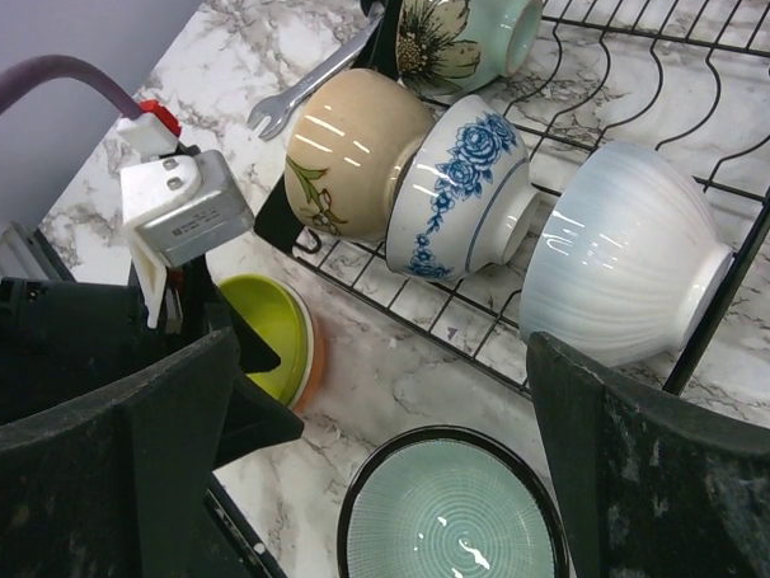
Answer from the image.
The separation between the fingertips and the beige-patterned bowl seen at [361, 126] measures 17.9 cm.
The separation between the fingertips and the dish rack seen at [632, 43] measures 33.7 cm.
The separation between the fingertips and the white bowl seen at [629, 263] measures 12.1 cm.
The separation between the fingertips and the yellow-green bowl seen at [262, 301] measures 24.1 cm.
